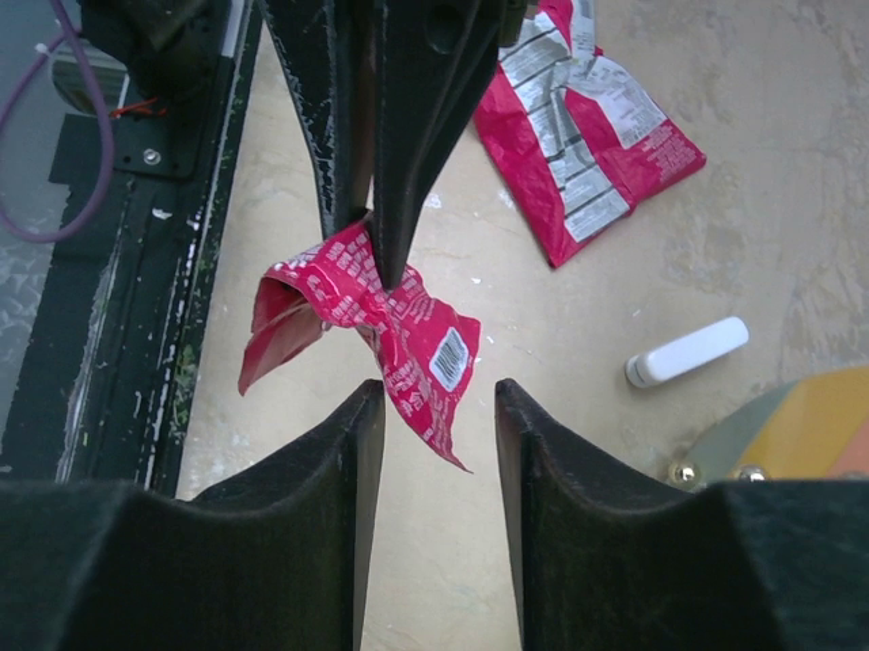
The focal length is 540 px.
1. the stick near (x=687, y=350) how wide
2.9 centimetres.
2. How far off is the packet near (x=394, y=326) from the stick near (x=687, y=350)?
38.1 centimetres.
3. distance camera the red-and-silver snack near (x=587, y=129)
47.9 centimetres.
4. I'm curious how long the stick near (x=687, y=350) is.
11.1 centimetres.
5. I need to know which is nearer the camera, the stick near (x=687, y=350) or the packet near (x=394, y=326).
The packet.
